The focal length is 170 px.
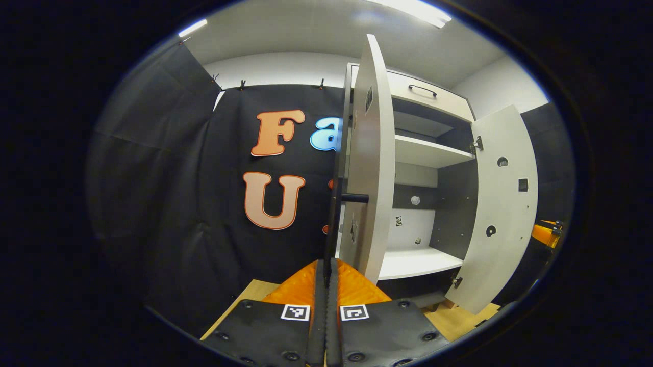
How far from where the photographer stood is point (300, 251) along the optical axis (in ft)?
0.84

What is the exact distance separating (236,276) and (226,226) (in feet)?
0.43

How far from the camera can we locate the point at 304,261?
0.848 feet

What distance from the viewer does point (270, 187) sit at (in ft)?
0.80

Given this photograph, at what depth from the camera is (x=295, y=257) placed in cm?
25.5

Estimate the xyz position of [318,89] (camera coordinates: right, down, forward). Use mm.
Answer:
(-12, -198, 248)

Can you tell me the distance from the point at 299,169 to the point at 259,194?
0.08 metres

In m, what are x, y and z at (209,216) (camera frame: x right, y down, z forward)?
(-0.215, 0.065, 0.242)

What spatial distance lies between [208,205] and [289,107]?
245 mm

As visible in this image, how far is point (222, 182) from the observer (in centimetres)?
24.0

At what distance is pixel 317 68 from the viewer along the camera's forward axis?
0.26m

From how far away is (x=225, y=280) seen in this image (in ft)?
0.84

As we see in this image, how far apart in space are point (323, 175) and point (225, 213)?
0.19 meters

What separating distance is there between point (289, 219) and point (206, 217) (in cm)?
16.5

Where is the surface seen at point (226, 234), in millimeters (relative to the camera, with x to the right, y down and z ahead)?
(-181, 100, 246)

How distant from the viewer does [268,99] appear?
0.793ft

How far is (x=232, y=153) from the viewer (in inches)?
9.39

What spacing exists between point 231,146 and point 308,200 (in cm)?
16.8
